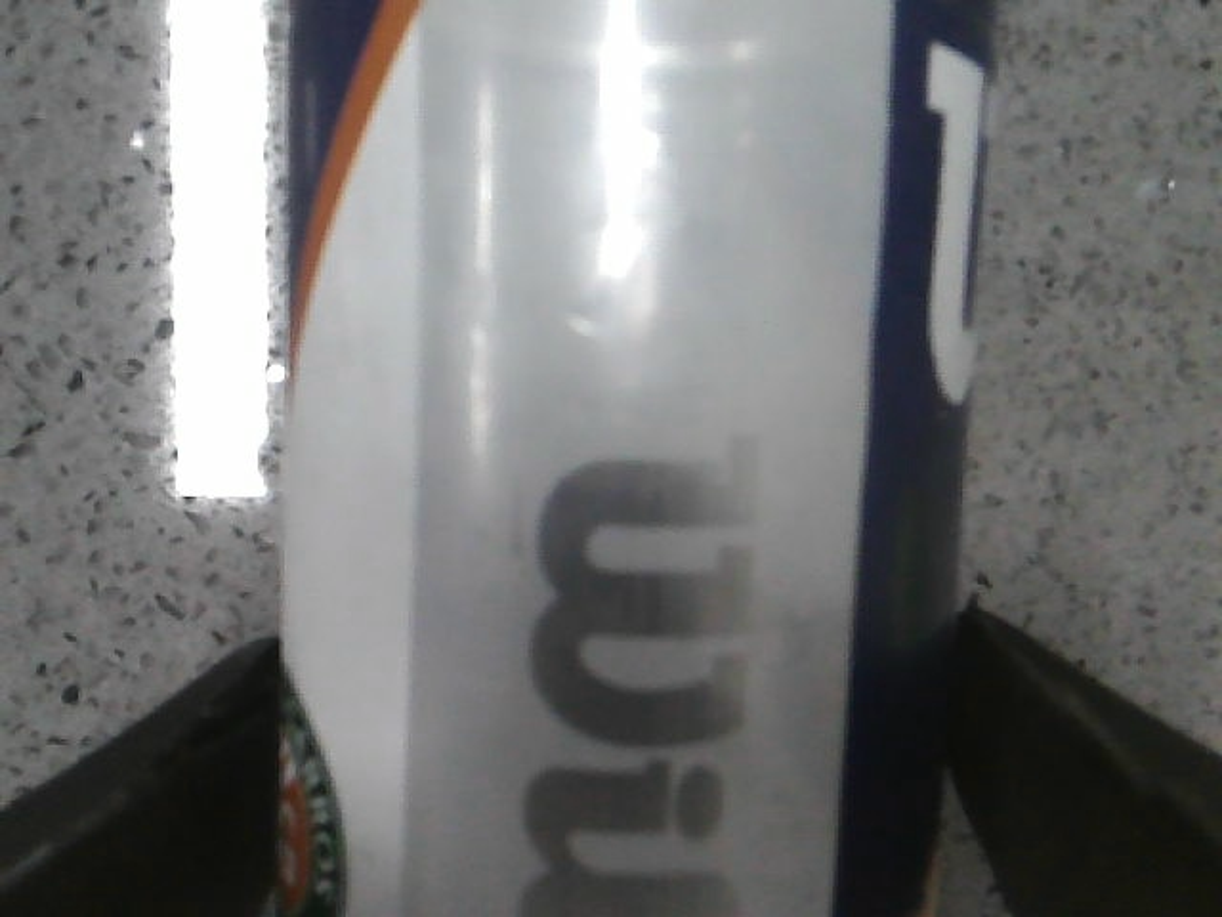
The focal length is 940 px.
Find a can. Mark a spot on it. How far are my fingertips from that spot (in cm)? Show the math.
Where the fingertips would meet: pixel (629, 694), depth ~ 11.7 cm
Can: pixel (634, 348), depth ~ 6.8 cm
Ahead = object depth - fingertip depth = 6.8 - 11.7 = -4.9 cm
Right of the fingertips ~ -0.1 cm
Down from the fingertips ~ -3.8 cm
Straight-line distance = sqrt(ahead**2 + right**2 + down**2) = sqrt((-4.9)**2 + (-0.1)**2 + (-3.8)**2) = 6.2 cm
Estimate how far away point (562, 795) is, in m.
0.07
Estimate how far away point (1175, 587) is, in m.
0.16
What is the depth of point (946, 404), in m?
0.08
